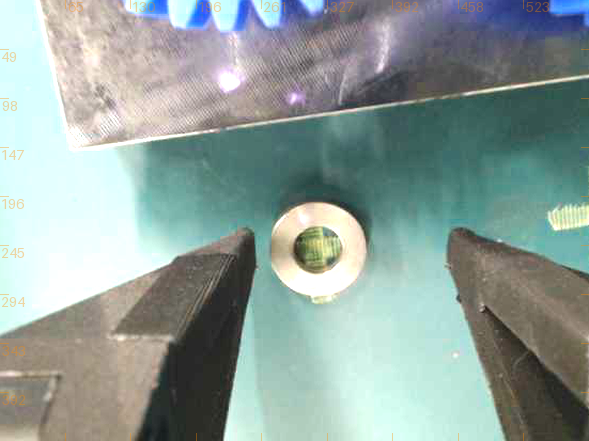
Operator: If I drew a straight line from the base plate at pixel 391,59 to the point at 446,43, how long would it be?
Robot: 0.011 m
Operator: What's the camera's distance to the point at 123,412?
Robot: 0.074 m
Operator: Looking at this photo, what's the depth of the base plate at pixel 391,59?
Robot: 0.137 m
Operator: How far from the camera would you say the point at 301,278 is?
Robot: 0.170 m
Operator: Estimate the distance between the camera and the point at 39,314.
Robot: 0.181 m
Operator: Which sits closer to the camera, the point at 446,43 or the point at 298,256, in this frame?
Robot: The point at 446,43
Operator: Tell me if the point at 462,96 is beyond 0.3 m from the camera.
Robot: No
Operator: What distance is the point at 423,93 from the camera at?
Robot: 0.139 m
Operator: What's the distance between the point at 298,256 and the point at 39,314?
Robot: 0.070 m
